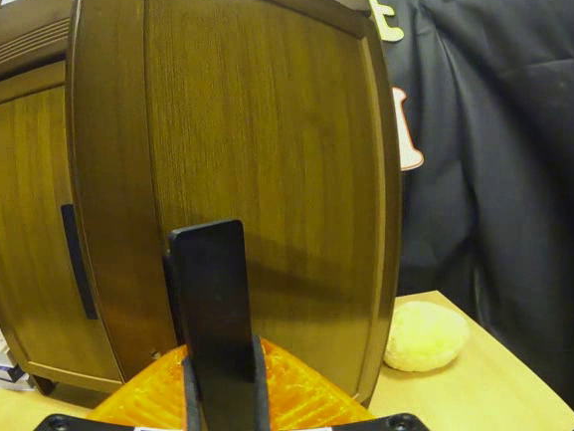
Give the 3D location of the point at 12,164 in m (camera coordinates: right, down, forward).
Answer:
(-0.329, -0.070, 0.278)

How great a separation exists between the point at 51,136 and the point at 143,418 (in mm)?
350

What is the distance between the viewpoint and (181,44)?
143mm

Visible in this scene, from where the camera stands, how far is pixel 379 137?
0.290 metres

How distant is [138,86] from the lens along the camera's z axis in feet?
0.421

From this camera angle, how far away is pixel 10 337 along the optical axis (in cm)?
33.3

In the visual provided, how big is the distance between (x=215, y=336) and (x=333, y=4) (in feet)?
0.976

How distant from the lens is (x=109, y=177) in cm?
12.4

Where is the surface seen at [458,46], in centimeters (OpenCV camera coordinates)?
(68.7, -69.9, 92.8)

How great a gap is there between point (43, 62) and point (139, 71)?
0.943 ft

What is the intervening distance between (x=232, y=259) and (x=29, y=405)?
0.623 metres

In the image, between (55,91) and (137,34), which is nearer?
(137,34)

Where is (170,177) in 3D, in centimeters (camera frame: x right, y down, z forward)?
(-5.7, -2.1, 14.8)

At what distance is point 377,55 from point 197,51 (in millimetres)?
209

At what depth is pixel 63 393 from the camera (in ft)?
1.345

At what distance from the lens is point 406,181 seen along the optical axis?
1.134 m

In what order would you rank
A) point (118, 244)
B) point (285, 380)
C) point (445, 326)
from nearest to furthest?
point (285, 380) → point (118, 244) → point (445, 326)

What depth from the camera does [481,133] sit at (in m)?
0.917

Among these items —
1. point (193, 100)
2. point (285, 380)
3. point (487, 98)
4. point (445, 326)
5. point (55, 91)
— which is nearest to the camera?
point (285, 380)

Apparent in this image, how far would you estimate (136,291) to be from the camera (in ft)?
0.442

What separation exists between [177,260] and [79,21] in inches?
5.22

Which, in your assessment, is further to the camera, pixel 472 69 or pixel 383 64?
pixel 472 69

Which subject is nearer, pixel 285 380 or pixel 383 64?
pixel 285 380
